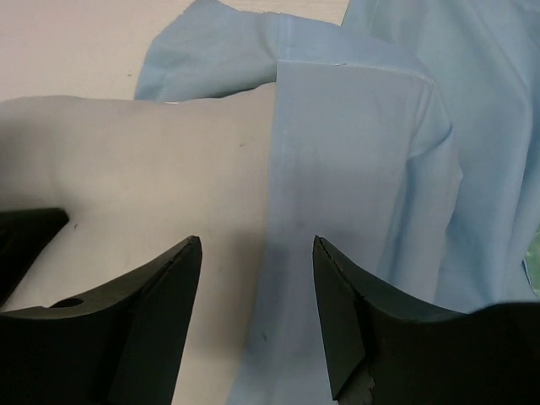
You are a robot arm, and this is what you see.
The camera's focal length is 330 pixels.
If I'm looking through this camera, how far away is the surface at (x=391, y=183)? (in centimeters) Roughly 21.0 centimeters
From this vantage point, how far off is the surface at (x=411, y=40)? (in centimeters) Roughly 30.1 centimeters
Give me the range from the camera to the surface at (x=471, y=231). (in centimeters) Roughly 29.0 centimeters
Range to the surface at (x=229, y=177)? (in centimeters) Roughly 21.4 centimeters
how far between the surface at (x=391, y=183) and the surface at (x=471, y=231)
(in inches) Roughly 5.3 inches
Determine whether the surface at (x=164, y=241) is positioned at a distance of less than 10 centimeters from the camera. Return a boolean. False
